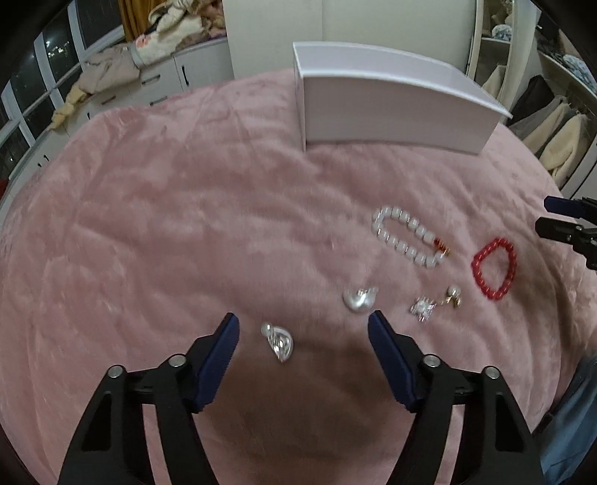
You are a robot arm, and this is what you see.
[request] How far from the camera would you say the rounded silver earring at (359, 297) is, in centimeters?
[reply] approx. 17cm
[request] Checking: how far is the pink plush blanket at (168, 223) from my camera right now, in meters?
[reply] approx. 0.20m
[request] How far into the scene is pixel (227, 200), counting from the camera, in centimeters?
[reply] approx. 21cm
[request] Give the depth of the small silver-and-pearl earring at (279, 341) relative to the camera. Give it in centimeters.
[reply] approx. 15cm
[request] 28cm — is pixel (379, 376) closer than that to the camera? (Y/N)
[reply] Y
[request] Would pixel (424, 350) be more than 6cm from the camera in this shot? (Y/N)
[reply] Y
